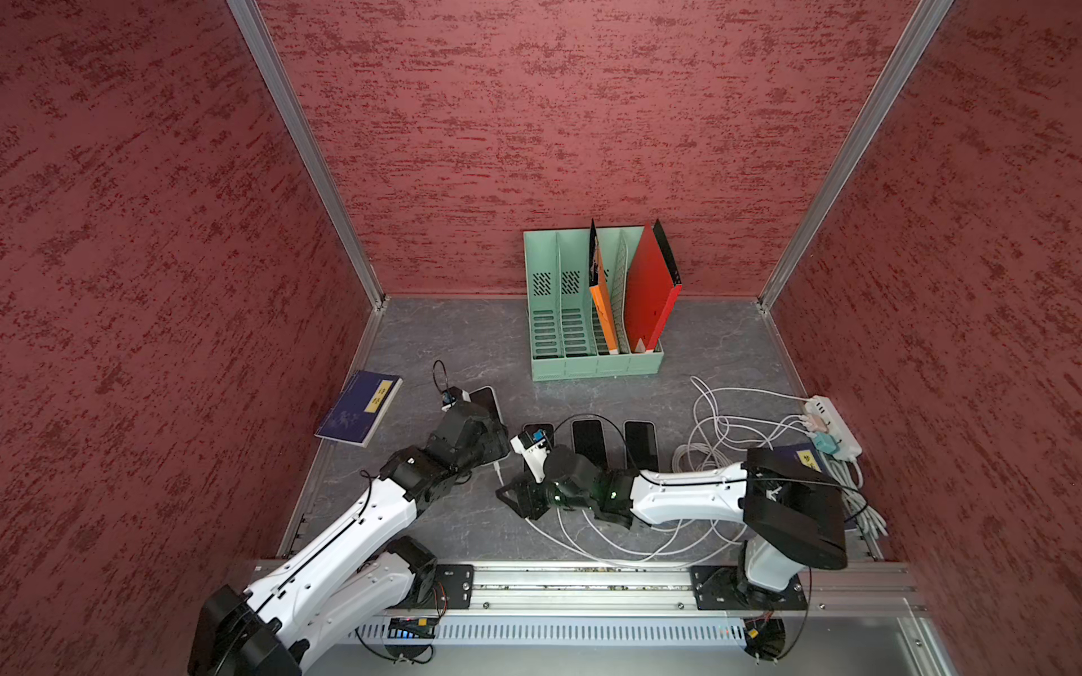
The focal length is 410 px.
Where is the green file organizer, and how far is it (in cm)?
(568, 341), 112.8 cm
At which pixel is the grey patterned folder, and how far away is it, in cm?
(621, 254), 104.9 cm
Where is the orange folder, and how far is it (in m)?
(597, 284), 0.829 m
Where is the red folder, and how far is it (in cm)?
(650, 307), 91.4 cm
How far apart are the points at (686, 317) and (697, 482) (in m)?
0.742
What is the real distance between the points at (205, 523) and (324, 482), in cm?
23.3
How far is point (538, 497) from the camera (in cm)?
70.6
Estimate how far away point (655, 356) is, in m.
1.000
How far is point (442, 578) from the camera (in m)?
0.761
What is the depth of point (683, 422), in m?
0.977
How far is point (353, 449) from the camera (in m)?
0.932
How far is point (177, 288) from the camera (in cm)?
60.9
